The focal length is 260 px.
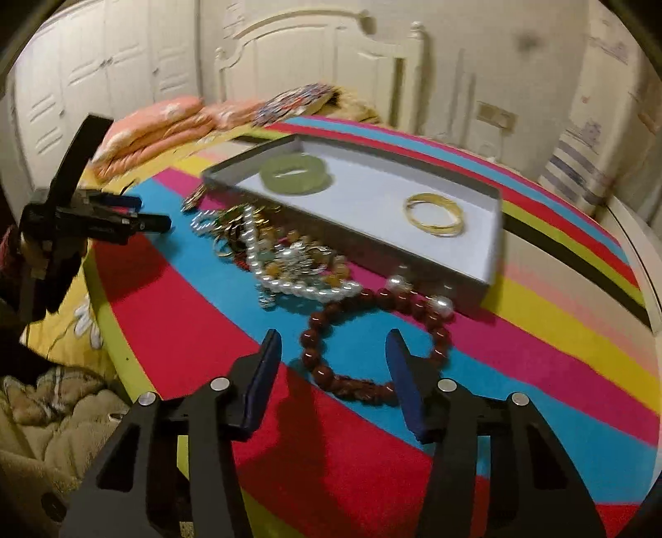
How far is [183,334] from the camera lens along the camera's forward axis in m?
0.143

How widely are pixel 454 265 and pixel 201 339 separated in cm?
19.0

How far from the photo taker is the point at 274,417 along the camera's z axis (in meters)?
0.113

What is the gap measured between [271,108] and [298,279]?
1.027 m

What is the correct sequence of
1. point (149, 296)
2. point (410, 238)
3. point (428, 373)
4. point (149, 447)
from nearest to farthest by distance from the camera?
1. point (149, 447)
2. point (428, 373)
3. point (149, 296)
4. point (410, 238)

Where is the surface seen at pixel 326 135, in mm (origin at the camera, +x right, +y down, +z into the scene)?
(-13, -265, 438)

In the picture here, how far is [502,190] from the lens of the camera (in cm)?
30.8

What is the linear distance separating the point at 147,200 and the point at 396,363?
0.361 meters

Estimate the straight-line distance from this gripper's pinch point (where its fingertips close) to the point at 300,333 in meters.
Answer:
0.028

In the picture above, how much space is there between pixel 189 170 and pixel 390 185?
306 millimetres

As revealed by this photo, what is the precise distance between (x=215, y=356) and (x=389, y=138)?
18.38 inches

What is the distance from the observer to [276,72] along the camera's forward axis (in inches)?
46.05

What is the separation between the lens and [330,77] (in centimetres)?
103.9

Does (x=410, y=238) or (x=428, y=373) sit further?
(x=410, y=238)

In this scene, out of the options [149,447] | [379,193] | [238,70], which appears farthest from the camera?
[238,70]

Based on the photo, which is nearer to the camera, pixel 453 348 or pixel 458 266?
pixel 453 348

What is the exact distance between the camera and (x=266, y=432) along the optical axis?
0.106 meters

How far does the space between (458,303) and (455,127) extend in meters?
1.109

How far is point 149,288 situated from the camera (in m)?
0.168

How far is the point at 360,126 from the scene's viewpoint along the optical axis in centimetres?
49.3

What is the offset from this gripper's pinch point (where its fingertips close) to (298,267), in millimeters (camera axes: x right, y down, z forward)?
(-24, -41, 37)

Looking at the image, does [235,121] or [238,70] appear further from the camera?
[238,70]

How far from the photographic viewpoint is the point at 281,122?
0.526m

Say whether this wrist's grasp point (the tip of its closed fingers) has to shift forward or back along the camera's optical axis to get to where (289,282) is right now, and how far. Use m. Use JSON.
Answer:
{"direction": "forward", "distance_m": 0.025}

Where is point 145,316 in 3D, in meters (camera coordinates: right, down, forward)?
(-0.139, 0.031, 0.149)

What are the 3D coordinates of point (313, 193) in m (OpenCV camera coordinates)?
(-0.021, -0.083, 0.258)

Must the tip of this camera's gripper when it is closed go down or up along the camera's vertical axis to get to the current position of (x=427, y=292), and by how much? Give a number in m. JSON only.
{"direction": "up", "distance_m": 0.024}
